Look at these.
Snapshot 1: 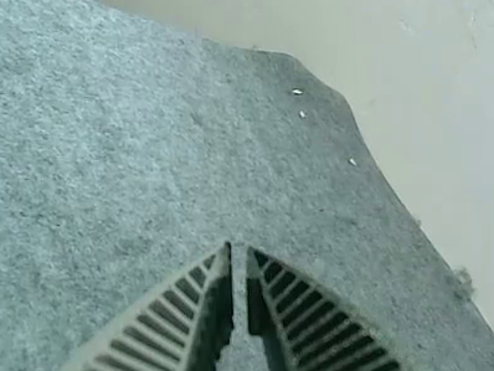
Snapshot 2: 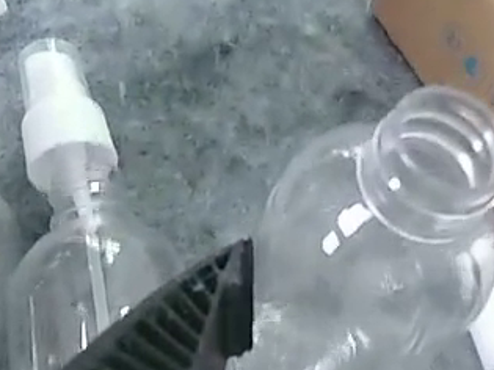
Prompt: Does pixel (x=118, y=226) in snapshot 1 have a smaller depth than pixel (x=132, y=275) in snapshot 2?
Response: No.

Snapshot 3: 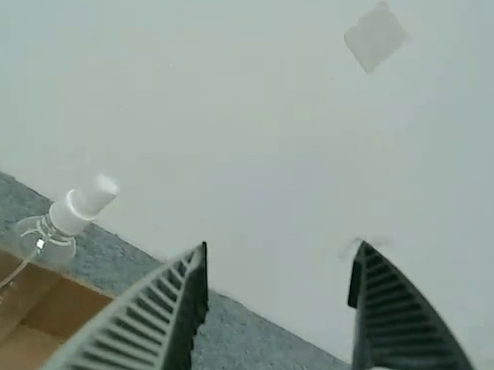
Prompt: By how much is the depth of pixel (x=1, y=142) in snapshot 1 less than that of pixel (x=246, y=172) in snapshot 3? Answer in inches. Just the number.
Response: 11.9

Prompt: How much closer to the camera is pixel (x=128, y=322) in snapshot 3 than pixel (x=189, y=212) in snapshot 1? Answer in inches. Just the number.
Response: 8.2

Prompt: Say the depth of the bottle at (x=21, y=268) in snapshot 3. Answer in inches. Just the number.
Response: 12.2

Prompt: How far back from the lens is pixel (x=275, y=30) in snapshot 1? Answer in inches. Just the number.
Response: 32.1

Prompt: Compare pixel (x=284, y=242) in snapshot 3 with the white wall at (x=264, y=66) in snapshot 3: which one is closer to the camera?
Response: white wall at (x=264, y=66) in snapshot 3

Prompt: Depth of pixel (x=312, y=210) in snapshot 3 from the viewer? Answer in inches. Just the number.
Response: 24.1

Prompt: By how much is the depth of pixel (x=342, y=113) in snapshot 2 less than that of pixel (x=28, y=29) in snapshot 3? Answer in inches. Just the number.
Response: 8.8

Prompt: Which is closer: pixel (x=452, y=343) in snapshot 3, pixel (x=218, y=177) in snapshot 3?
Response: pixel (x=452, y=343) in snapshot 3

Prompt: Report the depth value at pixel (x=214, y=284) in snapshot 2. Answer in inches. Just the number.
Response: 4.7

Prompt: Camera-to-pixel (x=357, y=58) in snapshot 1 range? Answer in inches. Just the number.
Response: 28.1

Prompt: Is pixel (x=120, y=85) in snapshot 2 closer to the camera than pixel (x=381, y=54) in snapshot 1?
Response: Yes.

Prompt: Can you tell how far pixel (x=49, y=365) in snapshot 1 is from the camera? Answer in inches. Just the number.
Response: 8.2

